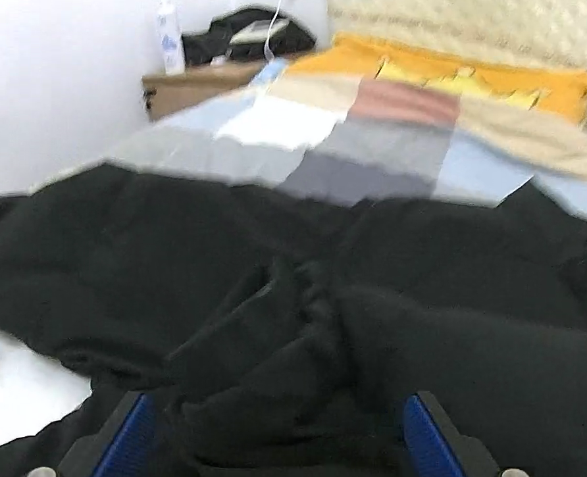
Q1. Tell me how far it is between the spot at pixel (216, 26) and the spot at pixel (129, 450). [cm] Round it. Leave out the unit.
A1. 142

Q2. Is it the spot at pixel (328, 393) or the spot at pixel (45, 297) that's closer to the camera?
A2. spot at pixel (328, 393)

Q3. Estimate the distance from the camera to the spot at pixel (129, 450). [cm] Round it. Leave out the unit.
A3. 8

Q4. Please report the distance between the lens and the spot at pixel (530, 33). [cm] Round it. Leave out the unit.
A4. 72

Q5. Judging from the image, how far is the spot at pixel (472, 452) from the spot at pixel (328, 393)? [cm] Round it. Leave out the unit.
A5. 10

Q6. Now find how far the spot at pixel (45, 297) is from the spot at pixel (92, 137). [cm] Round it. Leave out the unit.
A6. 96

